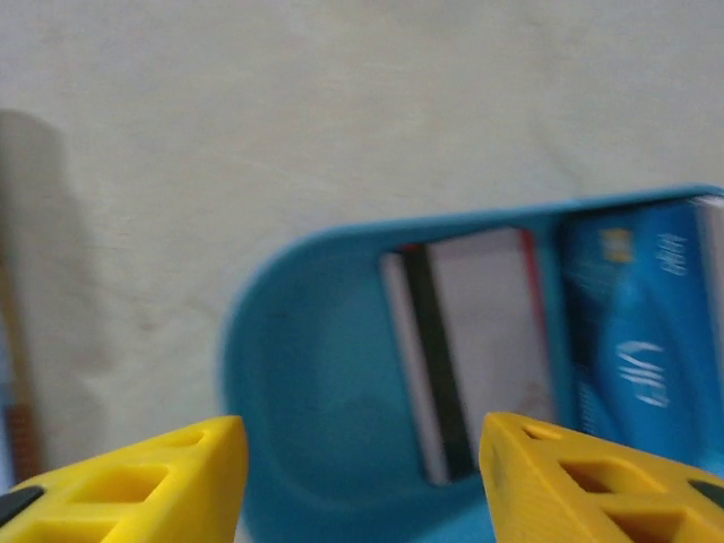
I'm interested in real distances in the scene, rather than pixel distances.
Input: So how far is pixel (131, 134) from pixel (656, 396)? Reply in plain English.
Output: The distance separating pixel (131, 134) and pixel (656, 396) is roughly 19.4 cm.
Input: Is pixel (584, 292) in excess of 7 cm from the lens? Write 1 for yes and 0 for no.
Output: 1
Input: Depth reading at pixel (656, 396)? Reply in plain English.
Output: The z-distance from the camera to pixel (656, 396) is 14.6 cm.
Input: How far is pixel (423, 456) from me, looking through this camera? Reply in plain English.
Output: The camera depth at pixel (423, 456) is 16.5 cm.
